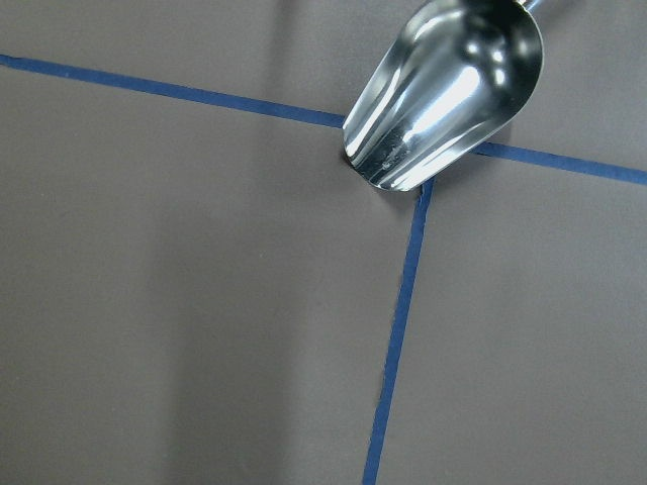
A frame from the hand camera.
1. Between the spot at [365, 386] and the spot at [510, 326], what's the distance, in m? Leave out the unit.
0.119
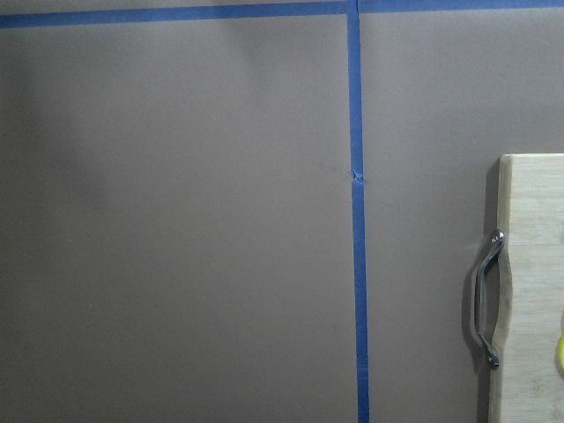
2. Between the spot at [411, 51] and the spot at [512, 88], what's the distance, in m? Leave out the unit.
0.089
